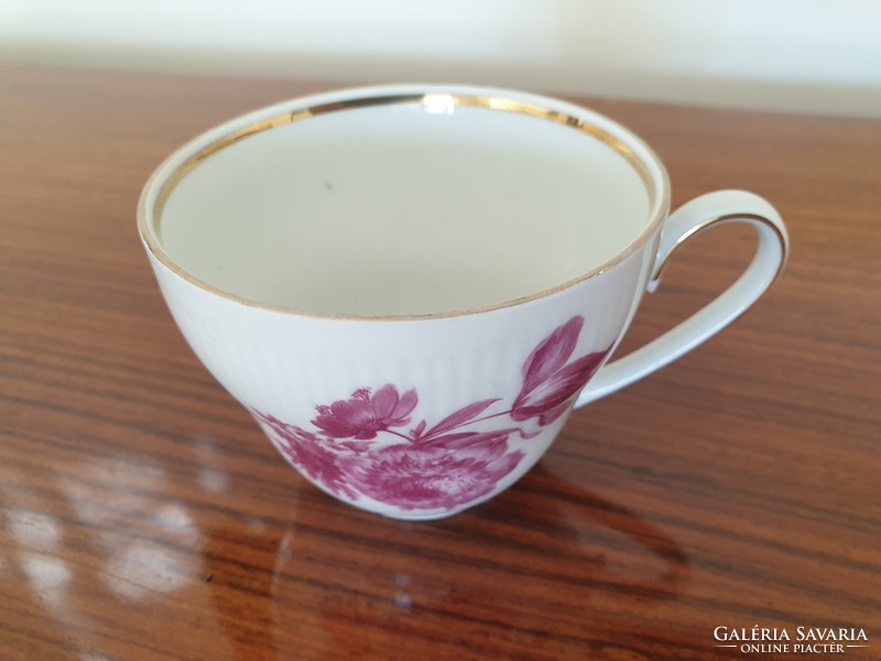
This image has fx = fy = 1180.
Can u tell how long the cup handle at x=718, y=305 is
1.9 inches.
